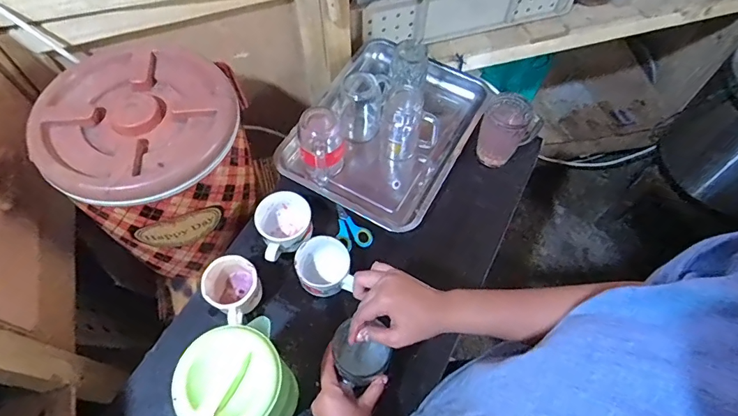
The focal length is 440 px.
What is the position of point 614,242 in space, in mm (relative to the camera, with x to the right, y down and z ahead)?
(870, 123, 1554)

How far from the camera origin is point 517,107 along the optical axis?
76.2cm

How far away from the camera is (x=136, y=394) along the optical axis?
61.9 centimetres

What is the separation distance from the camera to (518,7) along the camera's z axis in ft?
3.38

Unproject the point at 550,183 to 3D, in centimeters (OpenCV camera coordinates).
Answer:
(70.7, -9.4, 170.2)

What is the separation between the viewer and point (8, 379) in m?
0.56

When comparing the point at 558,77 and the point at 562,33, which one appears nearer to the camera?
the point at 562,33

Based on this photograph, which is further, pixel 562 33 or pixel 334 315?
pixel 562 33

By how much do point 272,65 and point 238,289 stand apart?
492 millimetres

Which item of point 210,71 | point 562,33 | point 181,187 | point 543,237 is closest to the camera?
point 181,187

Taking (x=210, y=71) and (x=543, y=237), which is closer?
(x=210, y=71)

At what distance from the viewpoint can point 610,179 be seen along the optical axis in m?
1.66

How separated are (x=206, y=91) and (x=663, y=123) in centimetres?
154.2

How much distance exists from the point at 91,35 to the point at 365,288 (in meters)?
0.62

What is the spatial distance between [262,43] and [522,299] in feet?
2.29

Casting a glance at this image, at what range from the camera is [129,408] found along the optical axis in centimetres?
60.8

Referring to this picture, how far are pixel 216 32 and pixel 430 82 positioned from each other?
42.8cm

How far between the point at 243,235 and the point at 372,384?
32.6 cm

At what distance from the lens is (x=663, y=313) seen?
280 mm

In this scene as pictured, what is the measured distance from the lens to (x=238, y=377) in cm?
45.6

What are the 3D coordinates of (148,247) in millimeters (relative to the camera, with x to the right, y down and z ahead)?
(-347, 62, 690)

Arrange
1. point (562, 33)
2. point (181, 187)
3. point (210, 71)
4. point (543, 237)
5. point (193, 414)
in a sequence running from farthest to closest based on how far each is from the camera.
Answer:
1. point (543, 237)
2. point (562, 33)
3. point (210, 71)
4. point (181, 187)
5. point (193, 414)

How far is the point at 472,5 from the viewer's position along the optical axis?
980 millimetres
